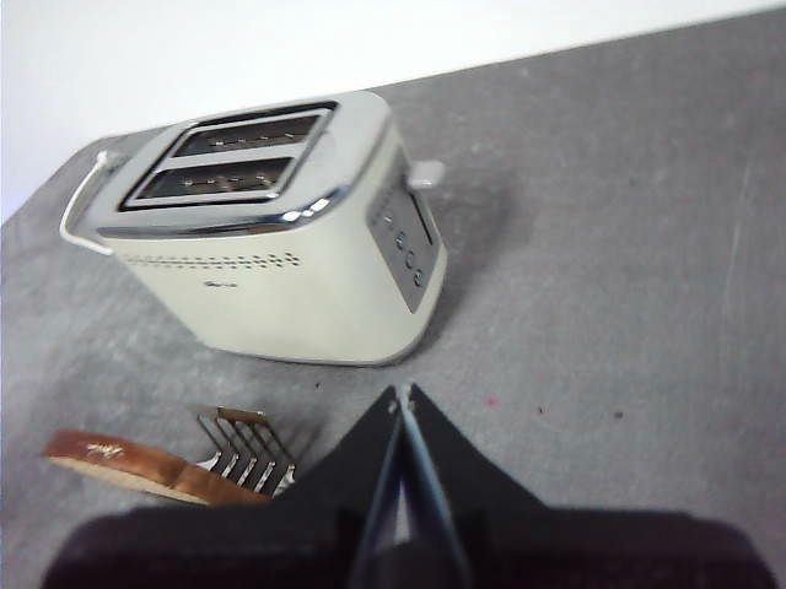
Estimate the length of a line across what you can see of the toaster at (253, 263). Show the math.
True span: about 21.3 cm
Edges: (249, 109), (256, 355)
Span in the image = sqrt((256 - 249)^2 + (355 - 109)^2) = 246 px
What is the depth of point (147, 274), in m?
0.449
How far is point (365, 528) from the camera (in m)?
0.076
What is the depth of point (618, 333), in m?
0.423
